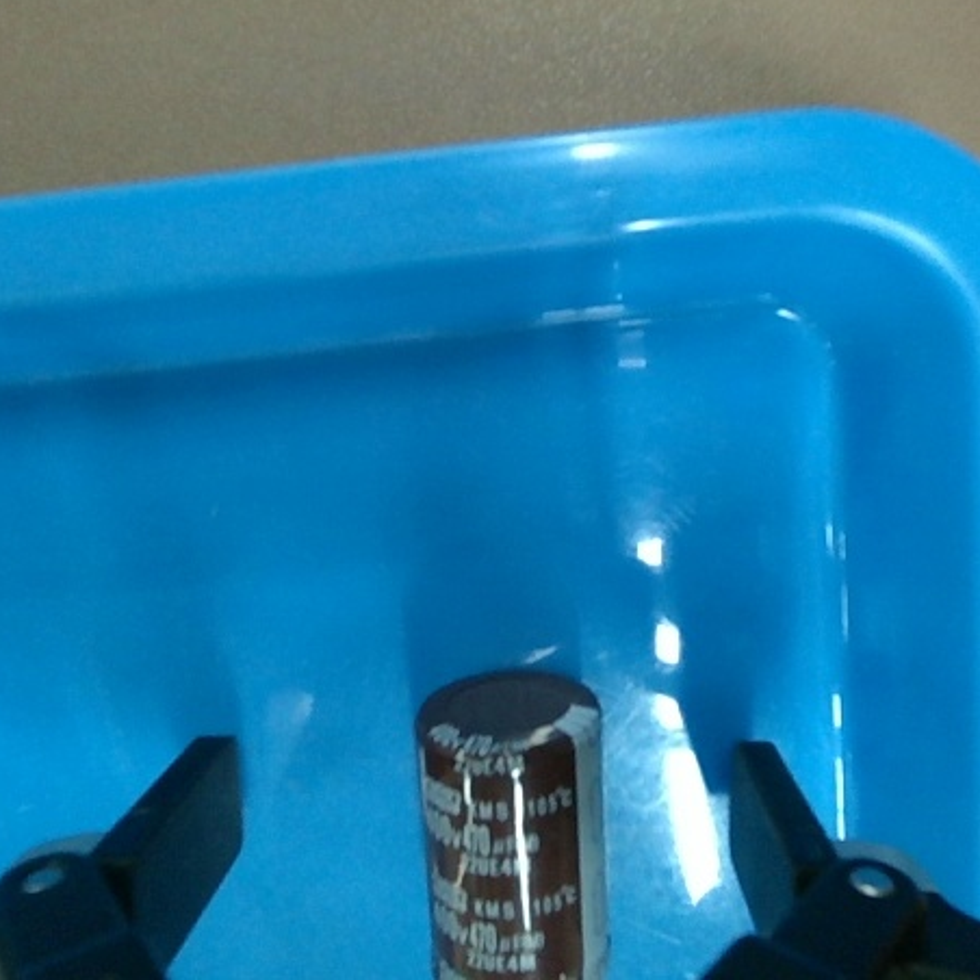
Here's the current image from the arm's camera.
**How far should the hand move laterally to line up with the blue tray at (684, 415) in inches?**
Right by 1.4 in

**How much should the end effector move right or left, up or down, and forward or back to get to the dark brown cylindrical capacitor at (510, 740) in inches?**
Right by 0.2 in / up by 1.0 in / back by 1.5 in

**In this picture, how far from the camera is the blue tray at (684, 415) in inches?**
Approximately 5.5 in

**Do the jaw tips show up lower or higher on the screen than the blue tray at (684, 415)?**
Lower

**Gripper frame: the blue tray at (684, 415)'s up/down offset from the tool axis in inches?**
Up by 2.9 in

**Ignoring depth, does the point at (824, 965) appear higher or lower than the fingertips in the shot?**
Lower

